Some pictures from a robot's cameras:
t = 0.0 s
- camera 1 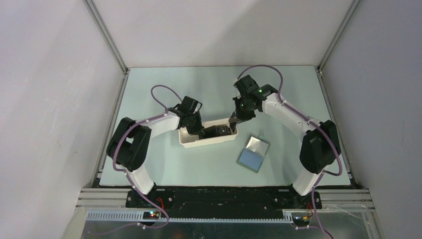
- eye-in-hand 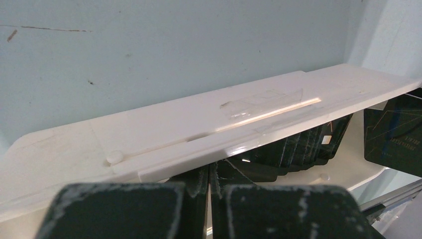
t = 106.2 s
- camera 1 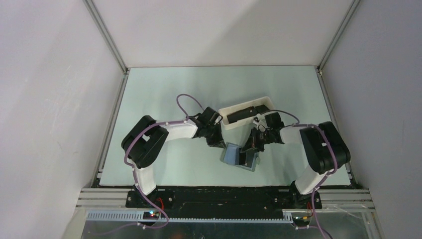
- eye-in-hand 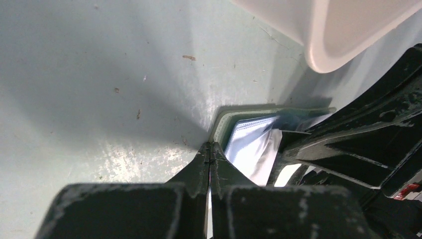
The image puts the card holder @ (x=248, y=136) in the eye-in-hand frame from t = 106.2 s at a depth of 16.8 cm.
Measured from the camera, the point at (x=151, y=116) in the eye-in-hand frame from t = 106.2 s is 11.1 cm away.
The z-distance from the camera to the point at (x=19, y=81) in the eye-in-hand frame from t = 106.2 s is 7.2 cm.
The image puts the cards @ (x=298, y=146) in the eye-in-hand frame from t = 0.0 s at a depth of 15.9 cm.
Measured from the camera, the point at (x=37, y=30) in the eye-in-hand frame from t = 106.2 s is 6.7 cm away.
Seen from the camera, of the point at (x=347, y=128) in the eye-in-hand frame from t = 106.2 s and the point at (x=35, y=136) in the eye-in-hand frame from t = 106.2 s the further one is the point at (x=347, y=128) in the eye-in-hand frame from t = 106.2 s.
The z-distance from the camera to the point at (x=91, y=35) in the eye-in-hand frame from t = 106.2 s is 7.6 cm.
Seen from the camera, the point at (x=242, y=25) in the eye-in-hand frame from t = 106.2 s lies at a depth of 11.0 cm.
